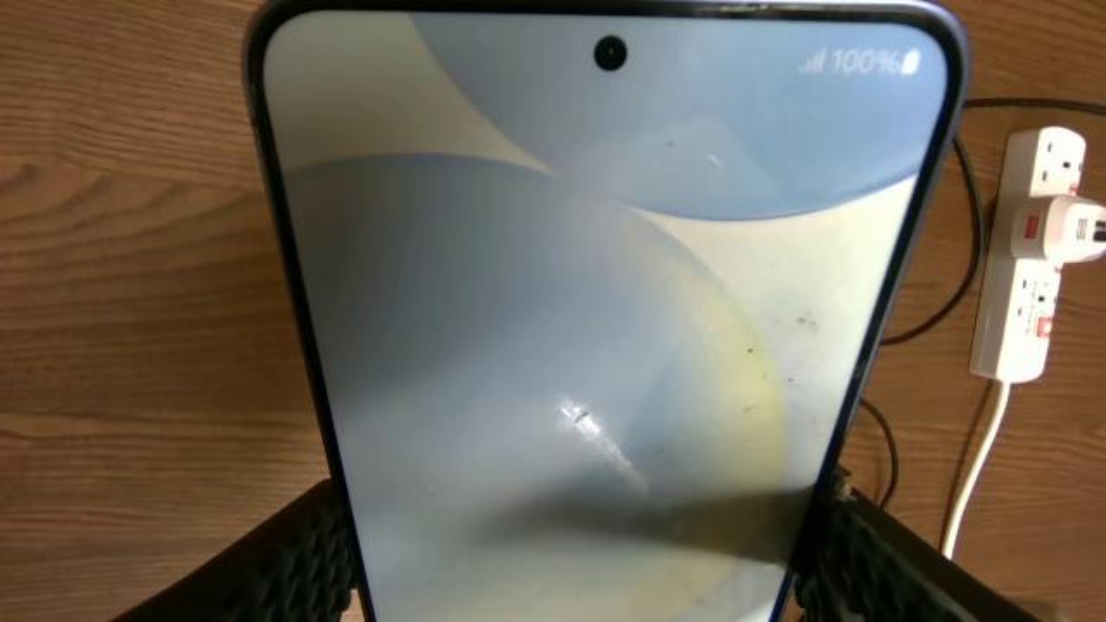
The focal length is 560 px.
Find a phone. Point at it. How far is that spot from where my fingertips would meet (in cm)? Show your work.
Where the fingertips would meet: at (549, 511), depth ~ 9.5 cm
Phone: at (600, 187), depth ~ 6.3 cm
Ahead = object depth - fingertip depth = 6.3 - 9.5 = -3.2 cm
Right of the fingertips ~ 0.6 cm
Down from the fingertips ~ -4.8 cm
Total distance = sqrt(ahead**2 + right**2 + down**2) = sqrt((-3.2)**2 + 0.6**2 + (-4.8)**2) = 5.8 cm
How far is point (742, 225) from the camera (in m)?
0.065
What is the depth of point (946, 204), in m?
0.452
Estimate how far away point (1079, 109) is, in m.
0.485
